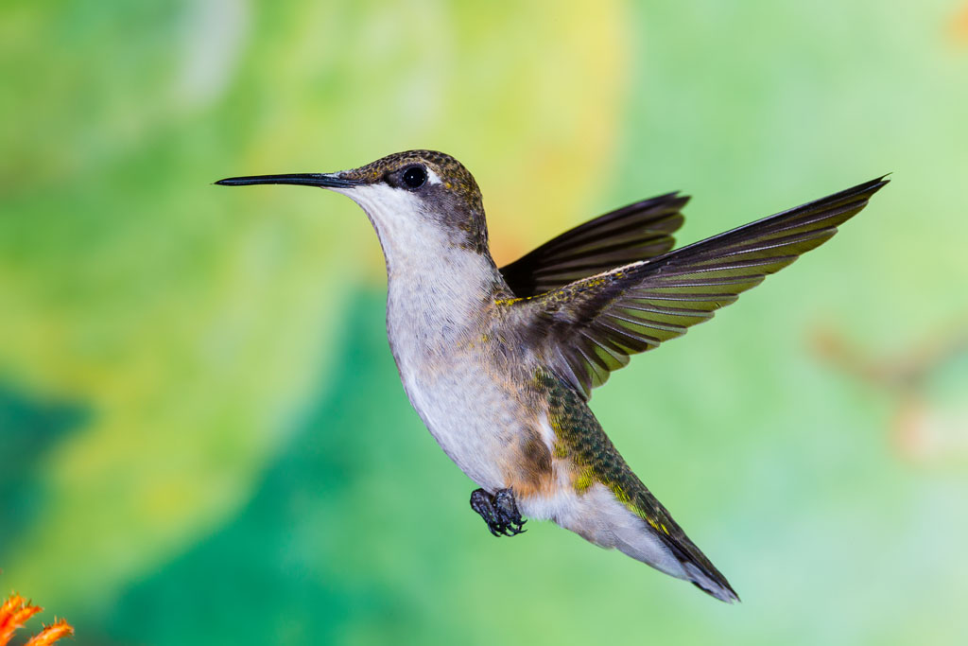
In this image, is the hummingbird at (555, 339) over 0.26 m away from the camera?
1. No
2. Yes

1

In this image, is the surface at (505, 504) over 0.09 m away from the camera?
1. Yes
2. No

1

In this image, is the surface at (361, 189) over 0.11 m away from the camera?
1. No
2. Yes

2

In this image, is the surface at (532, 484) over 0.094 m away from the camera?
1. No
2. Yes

2

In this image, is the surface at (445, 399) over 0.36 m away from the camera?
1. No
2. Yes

1

